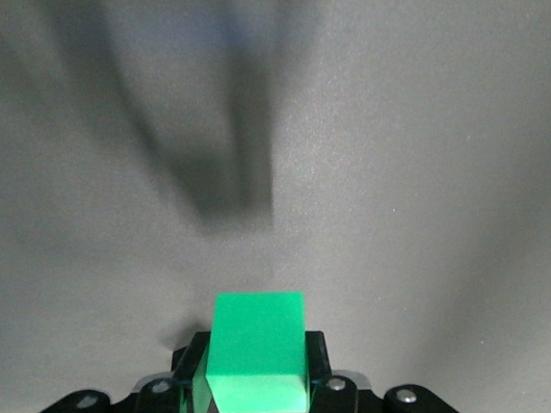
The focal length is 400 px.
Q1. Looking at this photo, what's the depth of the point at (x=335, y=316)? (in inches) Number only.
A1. 10.2

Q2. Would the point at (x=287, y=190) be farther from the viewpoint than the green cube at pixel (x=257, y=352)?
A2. yes

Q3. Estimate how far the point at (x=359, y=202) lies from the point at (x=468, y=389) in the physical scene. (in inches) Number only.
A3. 11.0

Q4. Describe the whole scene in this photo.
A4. A bright green block sits at the bottom edge between the black parts of a gripper, which have silver screws. Behind it is a plain grey surface with a dark, blurry shadow across the upper part.

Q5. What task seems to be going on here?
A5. Gripping a green block

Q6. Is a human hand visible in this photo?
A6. No, there is no human hand in view.

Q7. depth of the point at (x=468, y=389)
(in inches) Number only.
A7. 14.3

